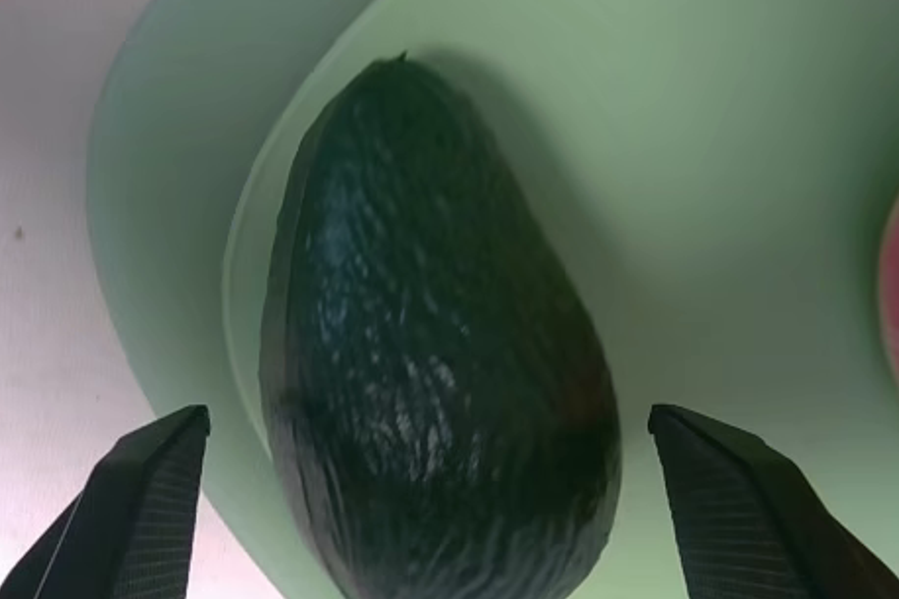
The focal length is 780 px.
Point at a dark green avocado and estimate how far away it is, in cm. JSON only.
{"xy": [415, 309], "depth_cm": 11.4}
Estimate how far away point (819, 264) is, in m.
0.15
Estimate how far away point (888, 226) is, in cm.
14.0
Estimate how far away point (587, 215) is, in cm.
14.6
